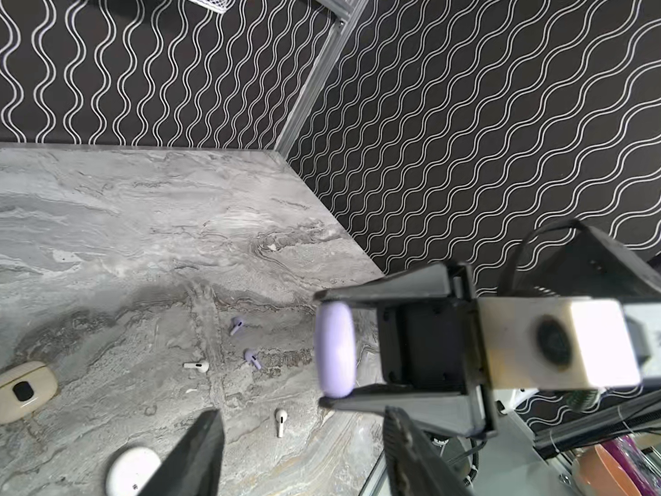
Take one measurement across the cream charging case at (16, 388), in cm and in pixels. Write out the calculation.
Actual span ≈ 4.5 cm
Edges: (7, 370), (29, 412)
Apparent span = √((29 − 7)² + (412 − 370)²) = 47 px
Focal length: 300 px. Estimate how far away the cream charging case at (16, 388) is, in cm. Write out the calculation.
Distance from the camera = focal length × actual span ÷ apparent span = 300 × 4.5 ÷ 47 = 28.7 cm
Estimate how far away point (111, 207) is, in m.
0.512
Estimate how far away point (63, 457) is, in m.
0.299
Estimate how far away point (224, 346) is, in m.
0.461
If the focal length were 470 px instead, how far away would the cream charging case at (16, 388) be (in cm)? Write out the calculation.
Distance from the camera = focal length × actual span ÷ apparent span = 470 × 4.5 ÷ 47 = 45.0 cm
